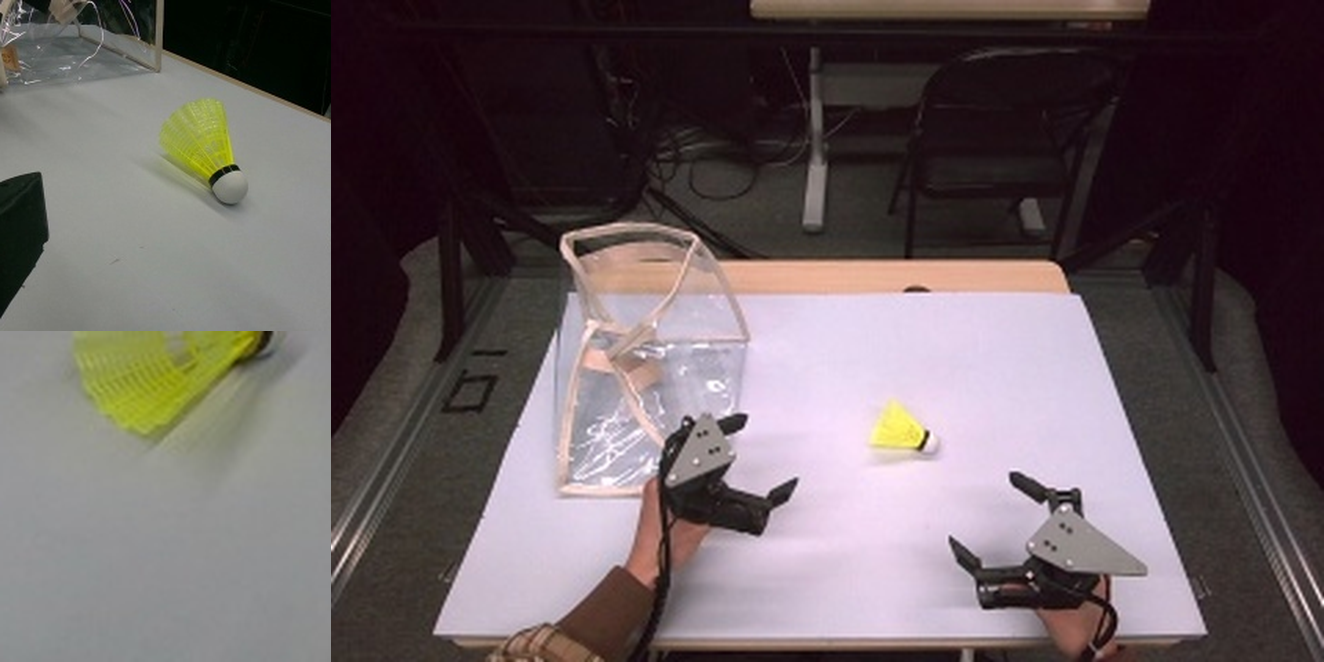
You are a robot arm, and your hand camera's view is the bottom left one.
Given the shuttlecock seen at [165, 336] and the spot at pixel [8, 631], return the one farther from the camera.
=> shuttlecock seen at [165, 336]
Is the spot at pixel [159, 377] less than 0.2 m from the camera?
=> No.
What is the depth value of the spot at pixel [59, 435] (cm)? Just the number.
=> 25.0
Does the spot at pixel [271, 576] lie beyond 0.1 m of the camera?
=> Yes.
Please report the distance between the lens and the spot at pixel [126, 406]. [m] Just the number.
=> 0.264
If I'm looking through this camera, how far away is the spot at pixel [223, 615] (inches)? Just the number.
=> 7.8
